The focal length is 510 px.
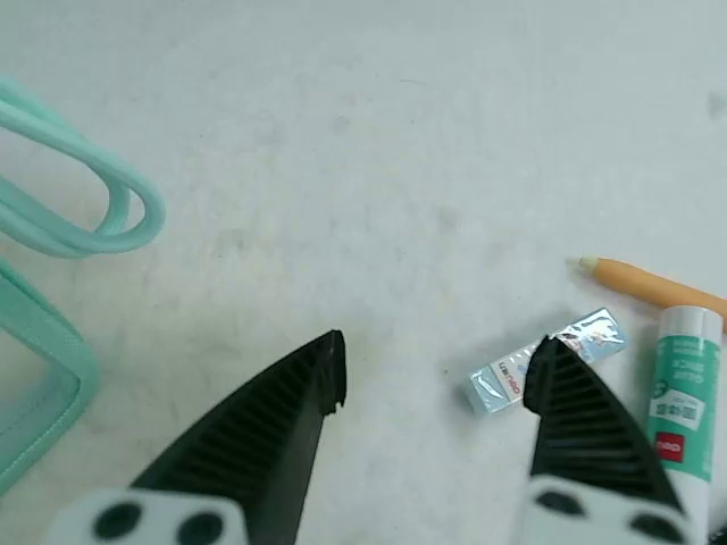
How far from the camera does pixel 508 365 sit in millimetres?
194

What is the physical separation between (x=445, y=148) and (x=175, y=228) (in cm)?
12.5

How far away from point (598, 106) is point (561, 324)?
116 millimetres

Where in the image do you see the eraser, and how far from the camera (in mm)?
(507,377), 192 mm

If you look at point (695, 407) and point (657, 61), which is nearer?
point (695, 407)

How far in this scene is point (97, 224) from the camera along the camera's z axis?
215 mm

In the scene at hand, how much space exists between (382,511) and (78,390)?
11.8 centimetres

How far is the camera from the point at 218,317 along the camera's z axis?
20.5cm

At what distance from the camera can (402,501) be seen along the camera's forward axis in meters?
0.184

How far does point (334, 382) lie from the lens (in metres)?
0.130

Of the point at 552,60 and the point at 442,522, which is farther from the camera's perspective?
the point at 552,60

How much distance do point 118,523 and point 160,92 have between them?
8.53 inches

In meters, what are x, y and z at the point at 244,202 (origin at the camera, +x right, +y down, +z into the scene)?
(-0.057, -0.030, 0.222)

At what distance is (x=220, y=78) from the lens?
0.247 metres

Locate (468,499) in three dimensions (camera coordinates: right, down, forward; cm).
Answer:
(3.3, 8.1, 18.5)

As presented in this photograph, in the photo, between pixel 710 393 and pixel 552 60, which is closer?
pixel 710 393

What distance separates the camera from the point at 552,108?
24.9 cm

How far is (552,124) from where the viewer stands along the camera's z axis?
0.245 metres
